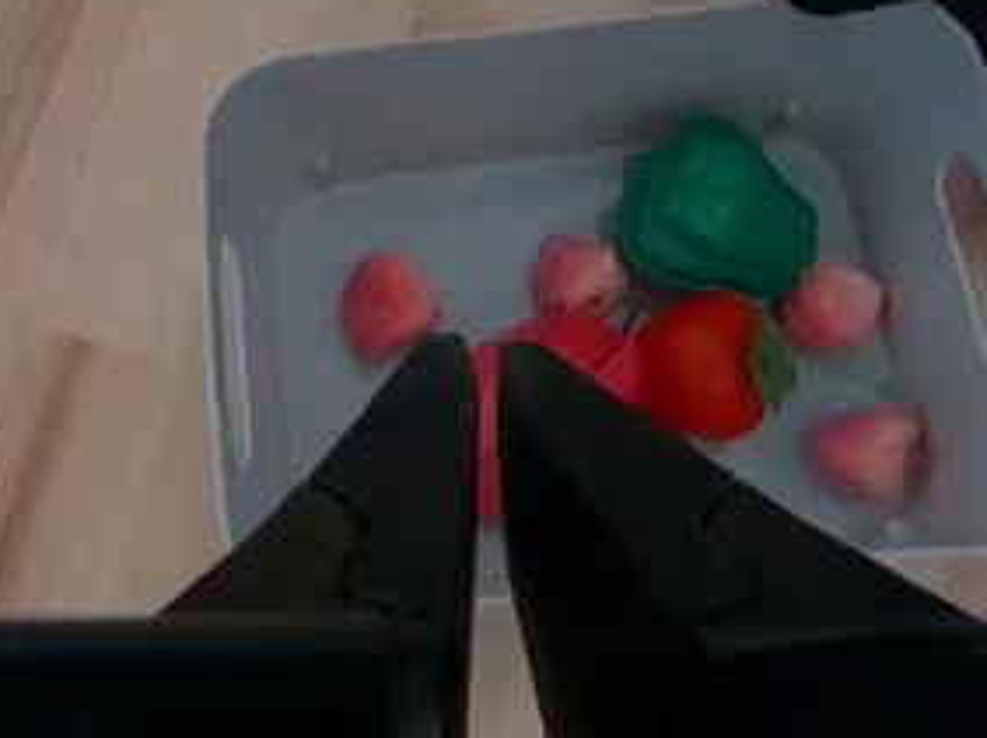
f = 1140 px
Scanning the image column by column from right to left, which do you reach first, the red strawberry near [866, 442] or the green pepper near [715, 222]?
the red strawberry
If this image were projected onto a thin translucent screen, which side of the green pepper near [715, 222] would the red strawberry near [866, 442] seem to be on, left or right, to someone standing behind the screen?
left
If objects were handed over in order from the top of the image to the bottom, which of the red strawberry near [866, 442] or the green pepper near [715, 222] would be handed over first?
the green pepper
